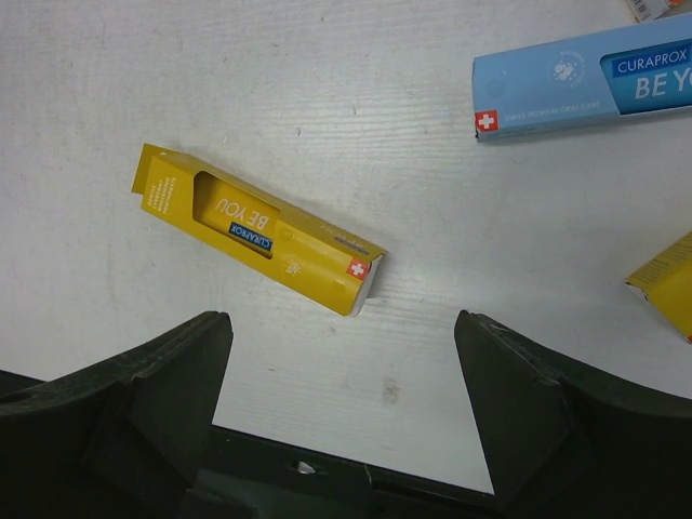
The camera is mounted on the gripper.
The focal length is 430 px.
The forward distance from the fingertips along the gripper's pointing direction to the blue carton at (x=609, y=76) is 0.104 meters.
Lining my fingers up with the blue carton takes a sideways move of 0.123 meters right.
